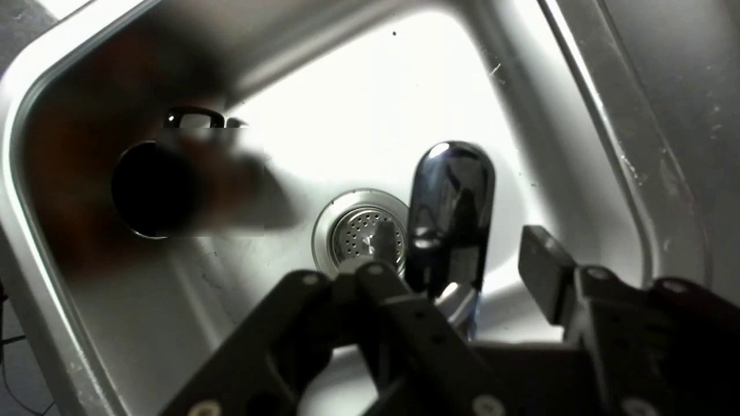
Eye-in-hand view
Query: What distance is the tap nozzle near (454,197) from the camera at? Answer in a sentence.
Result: In this image, the depth of the tap nozzle near (454,197) is roughly 5.4 in.
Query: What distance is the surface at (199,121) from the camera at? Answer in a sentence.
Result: In this image, the depth of the surface at (199,121) is roughly 16.7 in.
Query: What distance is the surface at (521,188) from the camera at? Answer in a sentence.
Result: In this image, the depth of the surface at (521,188) is roughly 16.3 in.
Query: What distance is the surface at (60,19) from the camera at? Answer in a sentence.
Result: In this image, the depth of the surface at (60,19) is roughly 12.9 in.
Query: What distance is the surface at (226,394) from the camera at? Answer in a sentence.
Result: In this image, the depth of the surface at (226,394) is roughly 3.1 in.
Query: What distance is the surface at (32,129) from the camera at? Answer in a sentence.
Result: In this image, the depth of the surface at (32,129) is roughly 13.9 in.
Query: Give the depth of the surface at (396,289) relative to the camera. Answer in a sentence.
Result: From the viewpoint of this photo, the surface at (396,289) is 4.5 in away.
